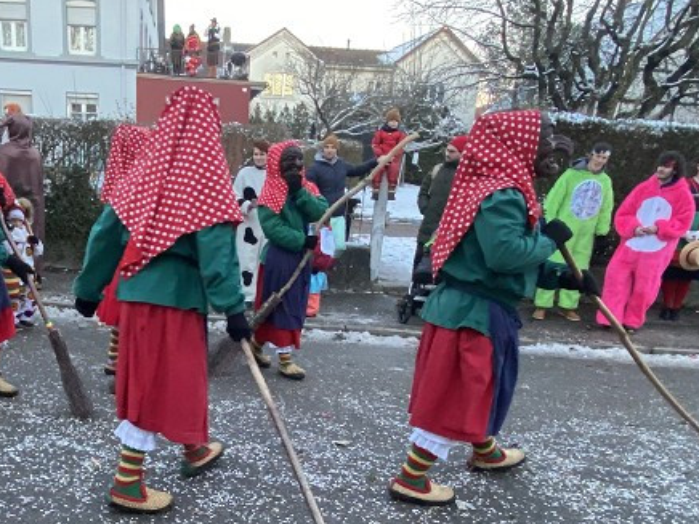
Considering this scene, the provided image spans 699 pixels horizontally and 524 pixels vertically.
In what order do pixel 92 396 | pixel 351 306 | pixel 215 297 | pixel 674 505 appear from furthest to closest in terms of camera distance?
pixel 351 306 > pixel 92 396 > pixel 674 505 > pixel 215 297

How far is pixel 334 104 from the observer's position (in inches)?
1390

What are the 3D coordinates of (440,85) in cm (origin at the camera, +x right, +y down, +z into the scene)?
(157, -324, 1707)

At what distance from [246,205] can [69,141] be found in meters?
3.24

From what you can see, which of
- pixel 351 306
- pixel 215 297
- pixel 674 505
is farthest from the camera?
pixel 351 306

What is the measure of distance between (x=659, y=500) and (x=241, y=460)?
241cm

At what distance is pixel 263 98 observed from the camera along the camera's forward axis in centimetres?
6010

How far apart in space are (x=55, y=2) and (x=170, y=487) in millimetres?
25017

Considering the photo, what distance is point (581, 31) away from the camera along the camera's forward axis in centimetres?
1364

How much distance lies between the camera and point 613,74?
1353 centimetres

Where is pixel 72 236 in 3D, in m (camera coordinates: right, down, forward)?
(-3.45, -0.34, 9.97)

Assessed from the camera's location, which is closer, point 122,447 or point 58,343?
point 122,447

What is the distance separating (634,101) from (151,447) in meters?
12.1

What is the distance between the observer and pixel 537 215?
466 centimetres

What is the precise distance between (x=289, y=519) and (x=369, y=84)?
3792 centimetres

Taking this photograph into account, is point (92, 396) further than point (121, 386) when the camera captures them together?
Yes

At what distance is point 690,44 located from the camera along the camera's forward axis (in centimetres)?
1382

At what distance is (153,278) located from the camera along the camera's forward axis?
391 cm

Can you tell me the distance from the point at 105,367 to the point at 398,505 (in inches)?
120

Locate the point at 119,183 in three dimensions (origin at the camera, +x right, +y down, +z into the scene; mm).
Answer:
(-1415, -476, 4980)

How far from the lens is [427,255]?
9022 millimetres

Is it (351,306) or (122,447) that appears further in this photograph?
(351,306)

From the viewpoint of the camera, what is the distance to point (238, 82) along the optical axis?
81.0 ft
